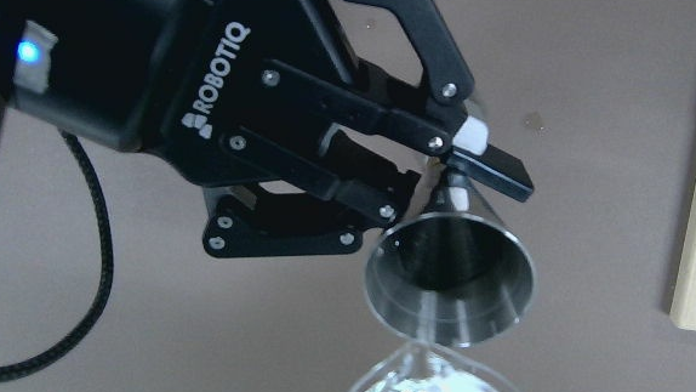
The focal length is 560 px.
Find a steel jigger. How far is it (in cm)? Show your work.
Pixel: (450, 273)
Edge pixels: (401, 224), (501, 332)
Span in the image = sqrt((501 - 401)^2 + (332 - 224)^2) = 147 px
Actual span: about 4.3 cm
Depth = focal length * actual span / span in the image = 560 * 4.3 / 147 = 16.4 cm
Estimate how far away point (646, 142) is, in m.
0.368
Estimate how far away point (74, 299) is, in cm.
48.0
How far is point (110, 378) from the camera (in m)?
0.493
